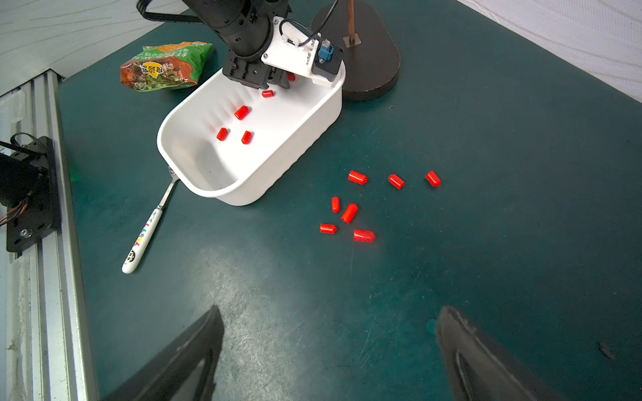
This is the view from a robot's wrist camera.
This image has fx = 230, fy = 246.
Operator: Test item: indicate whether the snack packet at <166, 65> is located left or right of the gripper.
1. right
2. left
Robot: 2. left
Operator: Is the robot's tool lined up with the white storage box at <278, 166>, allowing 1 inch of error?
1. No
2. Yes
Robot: 1. No
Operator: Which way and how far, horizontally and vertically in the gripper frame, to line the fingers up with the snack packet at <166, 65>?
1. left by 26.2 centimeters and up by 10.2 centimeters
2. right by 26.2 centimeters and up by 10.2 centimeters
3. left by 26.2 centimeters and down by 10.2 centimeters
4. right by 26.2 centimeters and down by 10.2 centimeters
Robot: 1. left by 26.2 centimeters and up by 10.2 centimeters
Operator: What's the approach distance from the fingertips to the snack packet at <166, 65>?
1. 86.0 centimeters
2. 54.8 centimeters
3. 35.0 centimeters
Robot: 3. 35.0 centimeters
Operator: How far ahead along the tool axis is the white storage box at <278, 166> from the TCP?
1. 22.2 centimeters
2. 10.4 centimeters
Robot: 1. 22.2 centimeters
